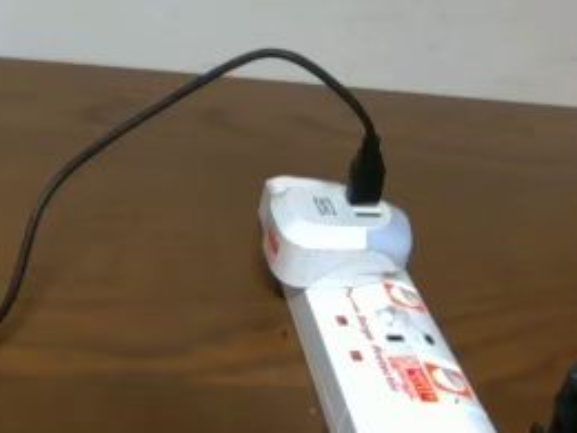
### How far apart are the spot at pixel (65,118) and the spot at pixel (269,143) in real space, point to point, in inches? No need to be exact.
6 inches

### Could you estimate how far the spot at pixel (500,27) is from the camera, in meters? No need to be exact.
0.66 meters

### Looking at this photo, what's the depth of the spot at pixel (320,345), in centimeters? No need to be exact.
34 centimeters

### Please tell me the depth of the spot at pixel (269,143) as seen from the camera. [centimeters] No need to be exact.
54 centimeters

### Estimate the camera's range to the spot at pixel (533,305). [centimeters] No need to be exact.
44 centimeters

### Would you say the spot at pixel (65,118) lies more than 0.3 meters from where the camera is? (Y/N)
Y

